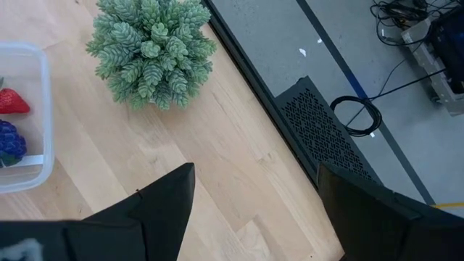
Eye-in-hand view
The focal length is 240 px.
If someone at the camera is told to take the rightmost of the two, which do they pick, the pale-green spiky ball or the small strawberry at <13, 105>?
=> the pale-green spiky ball
Would pushing the small strawberry at <13, 105> away from the pale-green spiky ball send it rightward in this image?
=> no
